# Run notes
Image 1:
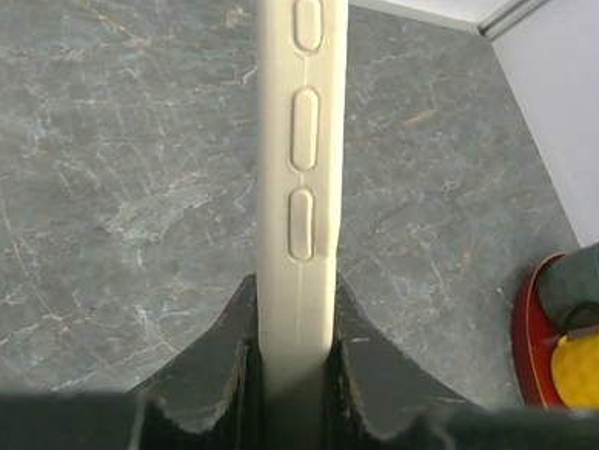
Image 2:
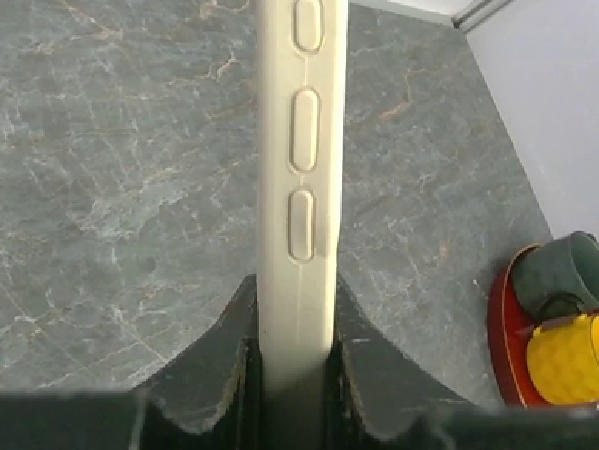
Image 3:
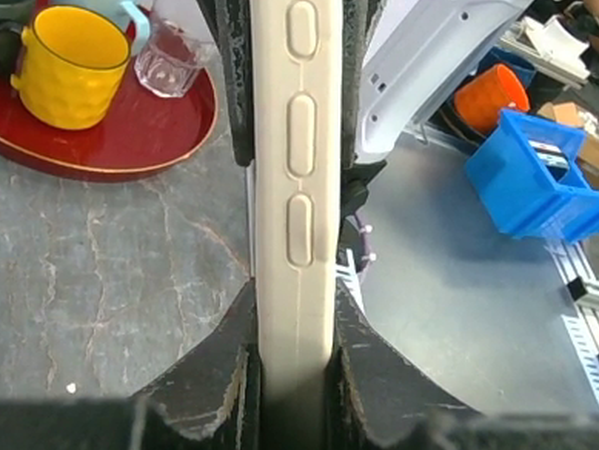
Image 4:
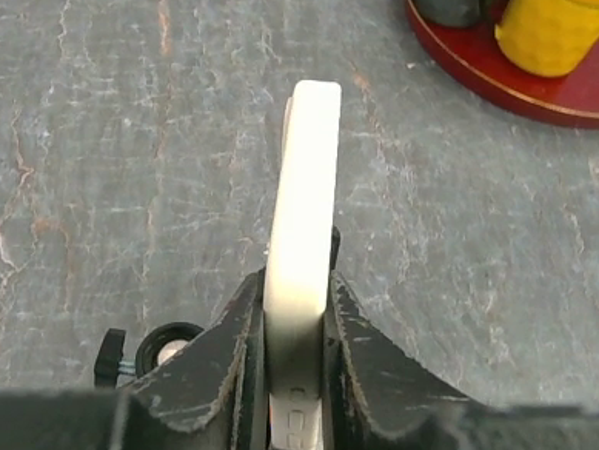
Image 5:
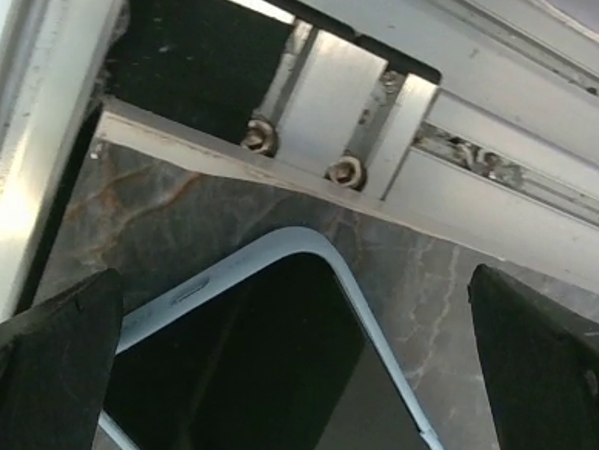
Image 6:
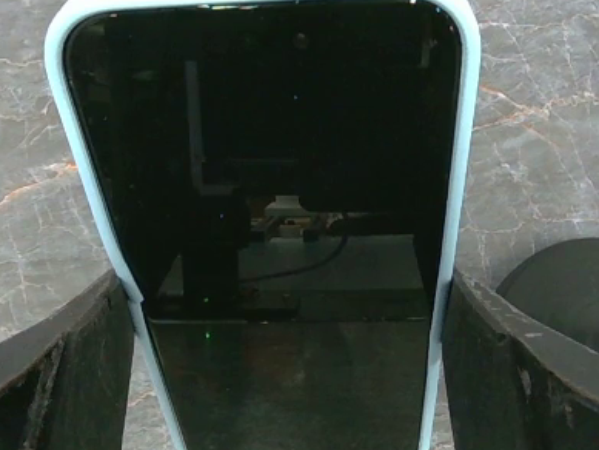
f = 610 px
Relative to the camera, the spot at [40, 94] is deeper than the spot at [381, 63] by 236 mm.
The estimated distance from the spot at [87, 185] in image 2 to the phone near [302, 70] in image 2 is 387 mm.
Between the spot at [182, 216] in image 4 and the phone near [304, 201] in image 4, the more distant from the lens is the spot at [182, 216] in image 4.
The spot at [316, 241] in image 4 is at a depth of 129 mm.
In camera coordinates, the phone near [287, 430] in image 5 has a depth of 175 mm.
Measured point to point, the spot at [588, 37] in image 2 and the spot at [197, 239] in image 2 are 663 mm apart.
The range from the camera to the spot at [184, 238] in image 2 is 472 mm.
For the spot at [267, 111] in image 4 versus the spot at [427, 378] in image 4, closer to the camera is the spot at [427, 378] in image 4.
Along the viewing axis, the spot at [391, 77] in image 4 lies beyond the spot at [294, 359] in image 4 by 404 mm.
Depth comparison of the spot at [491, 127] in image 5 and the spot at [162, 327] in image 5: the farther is the spot at [491, 127] in image 5.
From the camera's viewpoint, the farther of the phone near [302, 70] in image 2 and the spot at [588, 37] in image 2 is the spot at [588, 37] in image 2.
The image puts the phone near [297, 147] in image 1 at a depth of 87 mm.
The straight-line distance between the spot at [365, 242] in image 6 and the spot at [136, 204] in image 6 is 47 mm.
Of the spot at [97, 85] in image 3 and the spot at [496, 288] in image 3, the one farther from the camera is the spot at [496, 288] in image 3.
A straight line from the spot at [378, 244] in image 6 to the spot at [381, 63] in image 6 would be 41 mm long.
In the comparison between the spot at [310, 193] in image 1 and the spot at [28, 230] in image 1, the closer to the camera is the spot at [310, 193] in image 1.
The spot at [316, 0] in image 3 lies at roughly 76 mm from the camera.
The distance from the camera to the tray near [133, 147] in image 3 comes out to 614 mm.
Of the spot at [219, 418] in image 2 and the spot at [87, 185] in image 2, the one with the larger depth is the spot at [87, 185] in image 2.
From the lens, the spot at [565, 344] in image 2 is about 652 mm away.
